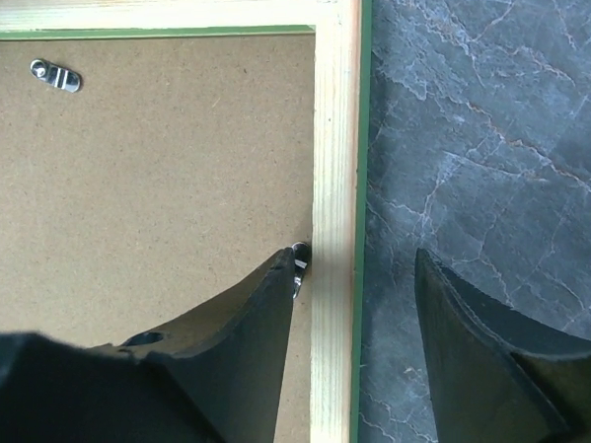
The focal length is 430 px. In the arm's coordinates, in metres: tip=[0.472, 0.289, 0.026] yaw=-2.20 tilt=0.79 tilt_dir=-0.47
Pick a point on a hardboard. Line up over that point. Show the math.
Hardboard: at (128, 185)
Going straight down, the gripper lands at: (354, 256)
Error right in the picture ~ -0.091 m
Error up in the picture ~ 0.024 m
Picture right, in the arm's axes = (cos(yaw), sin(yaw)) = (cos(-2.20), sin(-2.20)) = (-0.589, -0.808)
Picture up, in the arm's axes = (-sin(yaw), cos(yaw)) = (0.808, -0.589)
Move = error right * picture right + error up * picture up = -0.091 * (-0.589, -0.808) + 0.024 * (0.808, -0.589) = (0.073, 0.059) m
New position = tip + move = (0.472, 0.289) + (0.073, 0.059) = (0.545, 0.348) m
Distance to move = sqrt(0.073**2 + 0.059**2) = 0.094 m
Lined up already (within 0.02 m)? 0.094 >= 0.02, so no
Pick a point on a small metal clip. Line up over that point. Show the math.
Small metal clip: at (47, 72)
Going straight down, the gripper lands at: (354, 256)
Error right in the picture ~ -0.122 m
Error up in the picture ~ 0.069 m
Picture right, in the arm's axes = (cos(yaw), sin(yaw)) = (cos(-2.20), sin(-2.20)) = (-0.589, -0.808)
Picture up, in the arm's axes = (-sin(yaw), cos(yaw)) = (0.808, -0.589)
Move = error right * picture right + error up * picture up = -0.122 * (-0.589, -0.808) + 0.069 * (0.808, -0.589) = (0.128, 0.058) m
New position = tip + move = (0.472, 0.289) + (0.128, 0.058) = (0.600, 0.347) m
Distance to move = sqrt(0.128**2 + 0.058**2) = 0.141 m
Lined up already (within 0.02 m)? 0.141 >= 0.02, so no
